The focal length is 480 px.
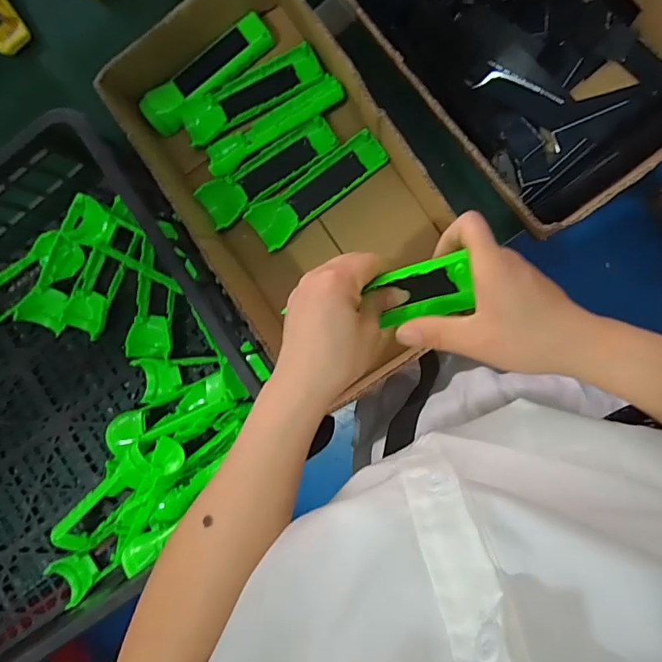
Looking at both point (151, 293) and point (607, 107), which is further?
point (151, 293)

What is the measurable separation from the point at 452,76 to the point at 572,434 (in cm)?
37.9

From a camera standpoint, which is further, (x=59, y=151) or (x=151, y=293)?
(x=151, y=293)

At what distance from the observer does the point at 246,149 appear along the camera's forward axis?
1.713ft

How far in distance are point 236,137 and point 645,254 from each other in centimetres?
101.0

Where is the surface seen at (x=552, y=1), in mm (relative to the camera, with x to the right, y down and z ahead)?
(228, -338, 458)

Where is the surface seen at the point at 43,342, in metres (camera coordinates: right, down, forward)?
(-0.350, 0.011, 0.627)

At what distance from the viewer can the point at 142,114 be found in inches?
21.45

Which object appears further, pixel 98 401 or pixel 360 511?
pixel 98 401

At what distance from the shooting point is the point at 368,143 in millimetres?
516

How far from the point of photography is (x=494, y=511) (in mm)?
216

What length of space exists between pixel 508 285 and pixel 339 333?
0.11m

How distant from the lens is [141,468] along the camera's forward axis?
21.65 inches

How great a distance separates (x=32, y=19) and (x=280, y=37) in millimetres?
451

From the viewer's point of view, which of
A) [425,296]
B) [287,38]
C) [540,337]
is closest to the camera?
[540,337]

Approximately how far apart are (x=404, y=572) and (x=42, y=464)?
57.6 cm

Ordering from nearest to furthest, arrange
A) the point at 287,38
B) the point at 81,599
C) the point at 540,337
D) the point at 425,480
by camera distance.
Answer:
the point at 425,480, the point at 540,337, the point at 287,38, the point at 81,599

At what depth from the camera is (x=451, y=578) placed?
0.671 ft

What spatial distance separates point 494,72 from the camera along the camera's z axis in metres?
0.47

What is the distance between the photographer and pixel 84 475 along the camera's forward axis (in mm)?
623

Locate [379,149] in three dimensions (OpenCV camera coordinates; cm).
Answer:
(5.5, -19.8, 51.0)

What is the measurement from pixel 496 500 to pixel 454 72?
1.414ft

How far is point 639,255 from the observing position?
1.09 m
